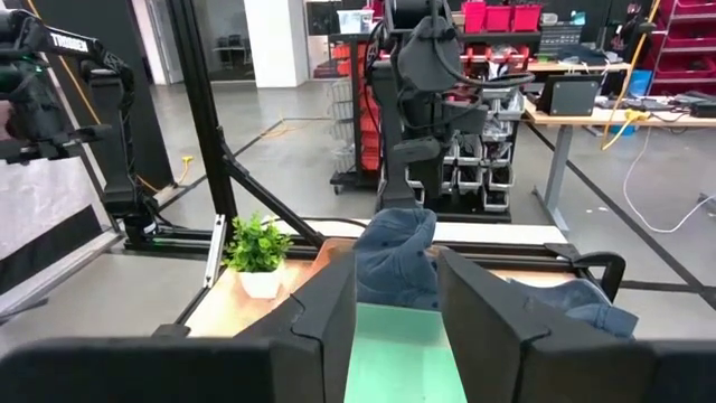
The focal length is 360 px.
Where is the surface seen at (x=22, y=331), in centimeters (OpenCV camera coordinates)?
(-164.5, 62.8, 173.4)

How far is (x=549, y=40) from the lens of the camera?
15.461 ft

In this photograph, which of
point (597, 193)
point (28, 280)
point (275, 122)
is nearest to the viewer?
point (28, 280)

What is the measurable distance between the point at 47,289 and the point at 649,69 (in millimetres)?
6371

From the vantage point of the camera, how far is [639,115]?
2076mm

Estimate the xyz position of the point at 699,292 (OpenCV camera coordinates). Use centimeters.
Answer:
(183.6, 48.2, 191.3)

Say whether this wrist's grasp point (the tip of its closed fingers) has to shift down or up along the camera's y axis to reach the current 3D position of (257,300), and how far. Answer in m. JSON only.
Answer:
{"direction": "down", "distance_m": 0.171}

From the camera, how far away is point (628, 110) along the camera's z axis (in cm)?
216.3

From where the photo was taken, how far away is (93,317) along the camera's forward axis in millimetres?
1802

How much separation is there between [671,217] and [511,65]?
1.736 m

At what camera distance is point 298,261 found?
0.812 m

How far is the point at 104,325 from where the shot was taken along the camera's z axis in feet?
5.750

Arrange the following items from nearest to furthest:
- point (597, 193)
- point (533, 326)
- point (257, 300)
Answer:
point (533, 326) < point (257, 300) < point (597, 193)

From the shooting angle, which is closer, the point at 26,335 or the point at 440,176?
the point at 440,176

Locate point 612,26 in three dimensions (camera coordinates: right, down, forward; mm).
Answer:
(3189, -2230, 4462)

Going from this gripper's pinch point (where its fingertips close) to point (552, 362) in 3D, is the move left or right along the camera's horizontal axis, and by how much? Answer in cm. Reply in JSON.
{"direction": "right", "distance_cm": 1.7}

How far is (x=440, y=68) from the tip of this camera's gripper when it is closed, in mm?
337

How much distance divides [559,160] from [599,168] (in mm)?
1269

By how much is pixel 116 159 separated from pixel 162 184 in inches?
102.15

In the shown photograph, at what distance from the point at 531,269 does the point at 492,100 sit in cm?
175.1

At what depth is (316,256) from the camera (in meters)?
0.806

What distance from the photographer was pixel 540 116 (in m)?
2.240

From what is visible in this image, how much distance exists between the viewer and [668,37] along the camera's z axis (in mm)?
4373

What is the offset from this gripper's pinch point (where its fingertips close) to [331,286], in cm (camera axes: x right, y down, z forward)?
(-1.7, 0.0, -3.1)

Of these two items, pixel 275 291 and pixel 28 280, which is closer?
pixel 275 291

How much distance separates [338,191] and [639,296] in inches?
83.29

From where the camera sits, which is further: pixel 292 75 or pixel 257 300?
pixel 292 75
